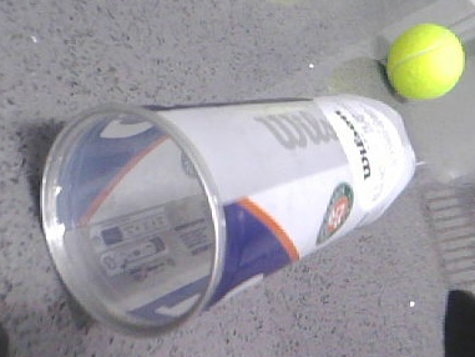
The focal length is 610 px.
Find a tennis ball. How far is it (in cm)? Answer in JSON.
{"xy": [427, 56], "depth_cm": 52.3}
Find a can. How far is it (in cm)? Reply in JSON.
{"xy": [268, 202], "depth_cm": 20.1}
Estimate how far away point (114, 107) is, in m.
0.196
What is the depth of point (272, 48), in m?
0.401
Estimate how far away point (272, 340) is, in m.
0.302
